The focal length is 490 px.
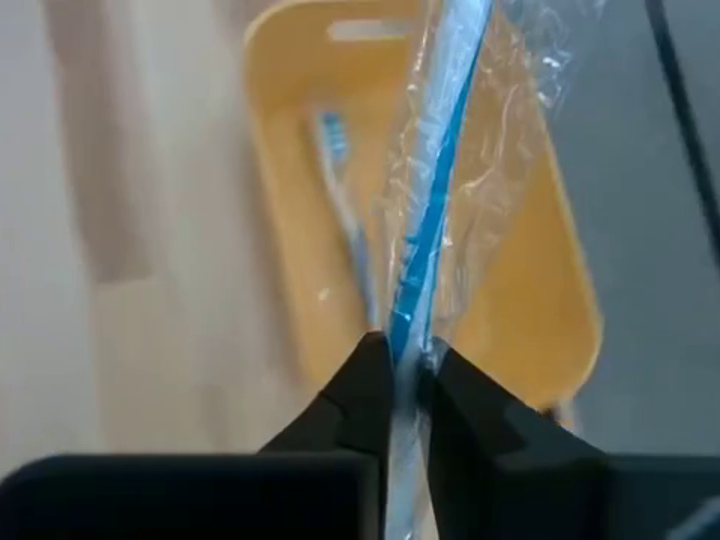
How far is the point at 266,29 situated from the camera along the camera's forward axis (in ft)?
0.72

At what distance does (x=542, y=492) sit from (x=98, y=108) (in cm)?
28.7

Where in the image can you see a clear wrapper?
(435, 180)

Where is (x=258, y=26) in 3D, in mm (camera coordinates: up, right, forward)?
(106, -44, 212)

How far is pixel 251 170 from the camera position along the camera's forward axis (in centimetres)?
27.9

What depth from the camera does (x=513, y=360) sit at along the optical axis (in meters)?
0.26

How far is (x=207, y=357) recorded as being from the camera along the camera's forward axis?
0.26m

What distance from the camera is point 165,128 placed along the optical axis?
269 mm

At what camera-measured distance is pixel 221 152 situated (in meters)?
0.28

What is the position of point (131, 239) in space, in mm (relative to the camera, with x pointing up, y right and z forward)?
(16, -120, 255)

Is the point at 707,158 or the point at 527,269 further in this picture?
the point at 707,158

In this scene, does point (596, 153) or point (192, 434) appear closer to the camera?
point (192, 434)

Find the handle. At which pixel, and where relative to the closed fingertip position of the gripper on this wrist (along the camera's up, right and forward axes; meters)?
(405,321), offset (0.009, -0.001, -0.011)

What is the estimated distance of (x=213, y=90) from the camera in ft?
0.92

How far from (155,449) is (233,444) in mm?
38

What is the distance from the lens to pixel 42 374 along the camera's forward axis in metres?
0.23

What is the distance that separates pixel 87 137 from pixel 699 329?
1603 millimetres

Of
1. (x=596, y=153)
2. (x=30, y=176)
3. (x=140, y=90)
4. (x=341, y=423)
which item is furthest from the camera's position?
(x=596, y=153)

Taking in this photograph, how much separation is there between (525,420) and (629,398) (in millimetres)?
1434
